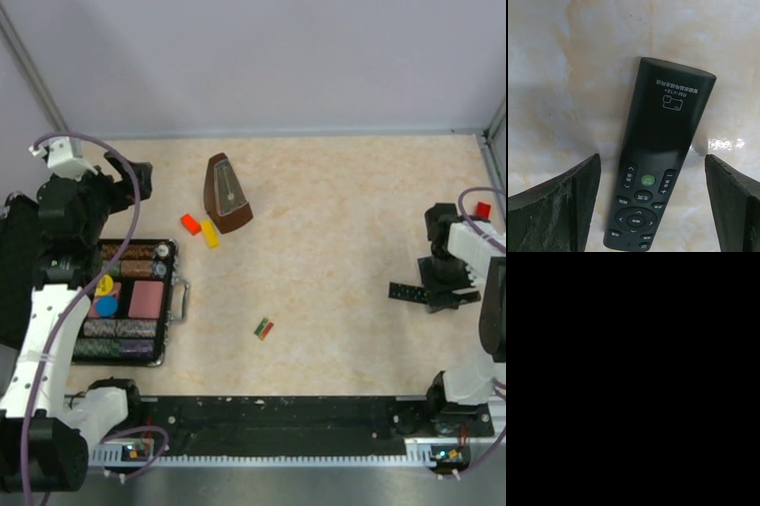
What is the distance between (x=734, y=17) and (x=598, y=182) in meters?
0.119

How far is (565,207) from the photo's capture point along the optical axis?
0.093 meters

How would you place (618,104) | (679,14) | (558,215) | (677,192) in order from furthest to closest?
(677,192), (618,104), (679,14), (558,215)

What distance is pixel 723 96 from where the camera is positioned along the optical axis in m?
0.129

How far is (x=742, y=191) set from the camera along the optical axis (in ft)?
0.272

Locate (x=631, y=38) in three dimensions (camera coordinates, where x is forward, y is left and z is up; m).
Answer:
(0.116, 0.001, 0.044)

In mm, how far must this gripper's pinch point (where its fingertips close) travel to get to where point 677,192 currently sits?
40

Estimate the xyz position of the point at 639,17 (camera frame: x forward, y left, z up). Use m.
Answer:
(0.111, -0.003, 0.053)

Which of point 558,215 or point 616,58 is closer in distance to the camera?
point 558,215

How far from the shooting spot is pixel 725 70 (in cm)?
12.1

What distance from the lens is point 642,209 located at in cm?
15.8

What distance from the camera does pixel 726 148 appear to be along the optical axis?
5.77 inches

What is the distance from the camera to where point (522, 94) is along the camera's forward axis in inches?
5.30

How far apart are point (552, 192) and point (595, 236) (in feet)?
0.424

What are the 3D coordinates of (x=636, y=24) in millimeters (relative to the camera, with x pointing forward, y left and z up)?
(113, -2, 50)

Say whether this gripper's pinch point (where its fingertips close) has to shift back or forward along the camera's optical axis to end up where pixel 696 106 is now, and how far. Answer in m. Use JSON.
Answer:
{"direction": "back", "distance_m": 0.029}

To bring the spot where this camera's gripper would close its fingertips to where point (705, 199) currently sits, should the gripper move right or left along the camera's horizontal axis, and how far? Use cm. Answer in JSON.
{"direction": "right", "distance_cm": 4.3}

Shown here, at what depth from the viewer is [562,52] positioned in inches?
4.79

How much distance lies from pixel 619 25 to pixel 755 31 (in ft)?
0.227

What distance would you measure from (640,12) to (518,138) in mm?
106

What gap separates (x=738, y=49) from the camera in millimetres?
115

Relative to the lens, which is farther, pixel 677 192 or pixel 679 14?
pixel 677 192

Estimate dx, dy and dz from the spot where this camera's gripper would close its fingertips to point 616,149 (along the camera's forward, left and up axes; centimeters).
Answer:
(0.2, 2.3, 0.6)

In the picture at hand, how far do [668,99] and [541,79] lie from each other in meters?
0.070

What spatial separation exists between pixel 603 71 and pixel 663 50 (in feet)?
0.112

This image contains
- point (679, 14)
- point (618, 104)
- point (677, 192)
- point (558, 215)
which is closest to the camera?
point (558, 215)

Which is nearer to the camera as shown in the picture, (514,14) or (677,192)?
(514,14)
